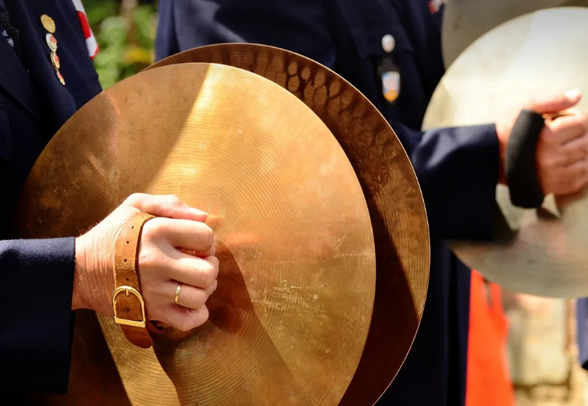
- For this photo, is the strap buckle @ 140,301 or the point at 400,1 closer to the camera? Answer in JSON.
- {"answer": "strap buckle @ 140,301"}
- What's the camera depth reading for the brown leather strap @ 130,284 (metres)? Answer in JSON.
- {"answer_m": 0.804}
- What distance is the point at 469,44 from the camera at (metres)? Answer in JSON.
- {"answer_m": 1.157}
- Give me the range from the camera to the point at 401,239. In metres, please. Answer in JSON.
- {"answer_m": 0.899}
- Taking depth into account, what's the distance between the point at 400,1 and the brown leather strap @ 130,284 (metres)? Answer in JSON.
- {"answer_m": 0.607}
